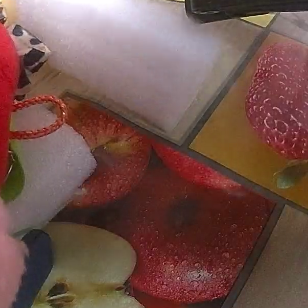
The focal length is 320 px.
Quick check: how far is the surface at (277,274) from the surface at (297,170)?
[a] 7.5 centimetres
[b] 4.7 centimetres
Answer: [b] 4.7 centimetres
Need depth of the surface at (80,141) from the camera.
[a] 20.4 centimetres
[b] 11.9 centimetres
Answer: [b] 11.9 centimetres
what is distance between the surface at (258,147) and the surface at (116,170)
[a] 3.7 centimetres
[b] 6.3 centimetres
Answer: [b] 6.3 centimetres
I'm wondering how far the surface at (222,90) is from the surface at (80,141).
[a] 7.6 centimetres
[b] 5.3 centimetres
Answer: [a] 7.6 centimetres
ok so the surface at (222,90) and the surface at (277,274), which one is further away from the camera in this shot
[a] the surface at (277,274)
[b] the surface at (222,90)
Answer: [b] the surface at (222,90)
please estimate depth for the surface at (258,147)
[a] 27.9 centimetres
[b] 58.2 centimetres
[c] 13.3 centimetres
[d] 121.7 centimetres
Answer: [c] 13.3 centimetres
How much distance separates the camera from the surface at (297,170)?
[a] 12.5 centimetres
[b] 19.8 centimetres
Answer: [a] 12.5 centimetres
